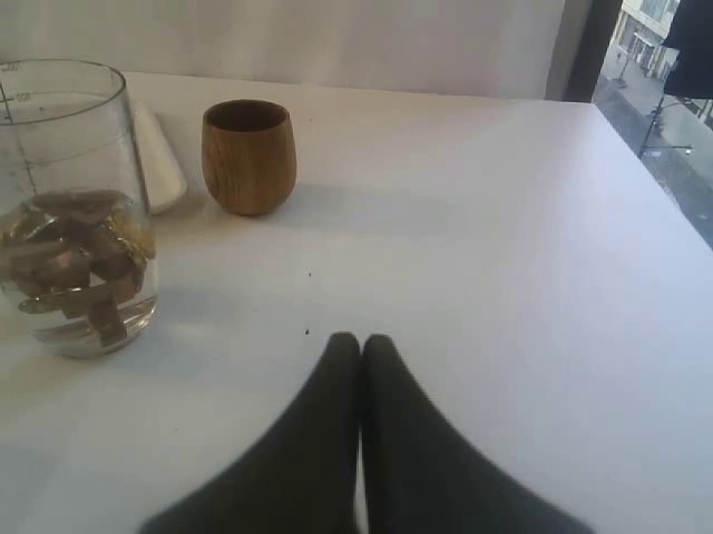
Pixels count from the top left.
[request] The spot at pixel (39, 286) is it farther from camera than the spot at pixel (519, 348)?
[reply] no
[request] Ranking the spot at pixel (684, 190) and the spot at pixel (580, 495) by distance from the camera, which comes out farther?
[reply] spot at pixel (684, 190)
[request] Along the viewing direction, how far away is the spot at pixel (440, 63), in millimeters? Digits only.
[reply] 704
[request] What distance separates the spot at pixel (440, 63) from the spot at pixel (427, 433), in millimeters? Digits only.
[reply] 683
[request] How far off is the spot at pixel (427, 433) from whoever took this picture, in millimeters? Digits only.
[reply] 78
